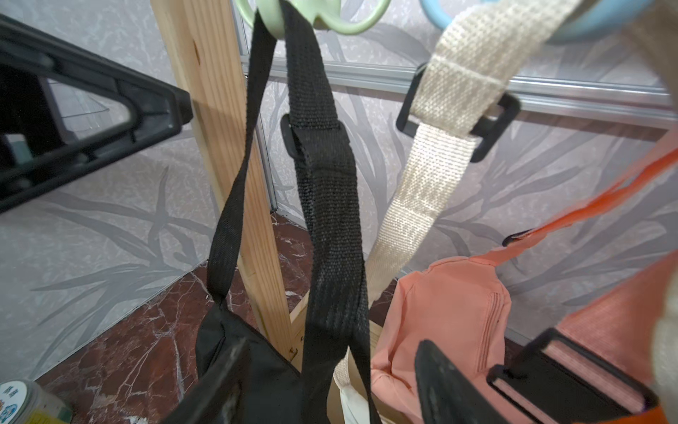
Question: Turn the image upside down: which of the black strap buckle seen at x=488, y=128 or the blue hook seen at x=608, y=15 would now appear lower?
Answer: The blue hook.

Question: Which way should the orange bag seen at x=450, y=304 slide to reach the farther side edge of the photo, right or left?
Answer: Left.

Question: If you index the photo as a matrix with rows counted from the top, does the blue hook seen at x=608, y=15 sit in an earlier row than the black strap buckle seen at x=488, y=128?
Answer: Yes.

